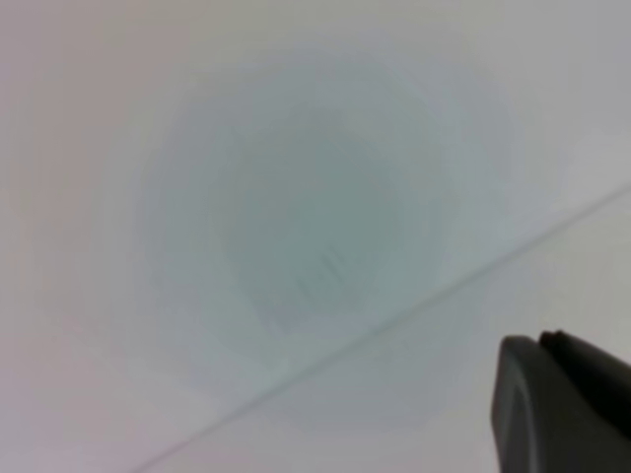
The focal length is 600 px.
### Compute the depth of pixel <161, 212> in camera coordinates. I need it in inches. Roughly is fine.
21

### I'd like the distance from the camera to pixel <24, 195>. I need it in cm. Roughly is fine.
52

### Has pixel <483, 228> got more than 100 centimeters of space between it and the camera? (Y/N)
N.

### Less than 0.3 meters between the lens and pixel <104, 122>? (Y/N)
N.

